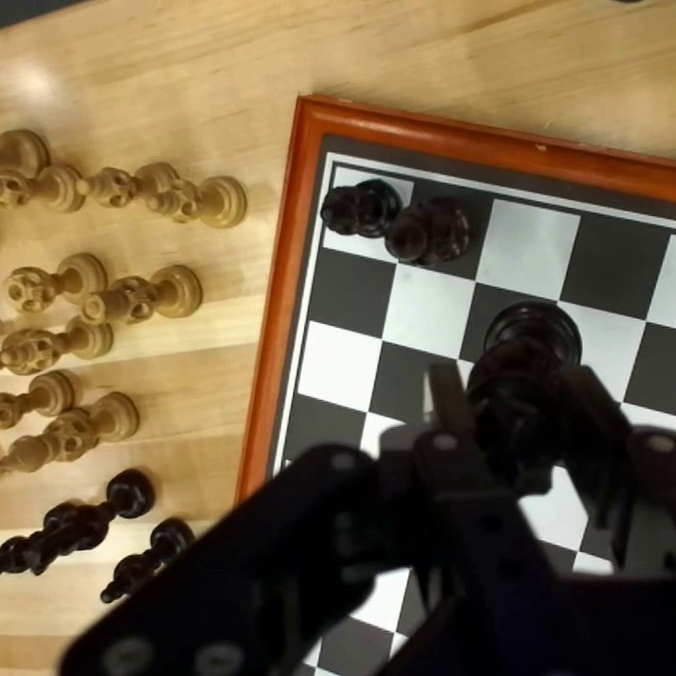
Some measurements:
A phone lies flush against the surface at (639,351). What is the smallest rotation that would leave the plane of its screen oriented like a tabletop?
0°
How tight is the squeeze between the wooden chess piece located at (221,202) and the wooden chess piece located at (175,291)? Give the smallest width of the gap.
31 millimeters
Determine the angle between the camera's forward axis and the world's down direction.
23°
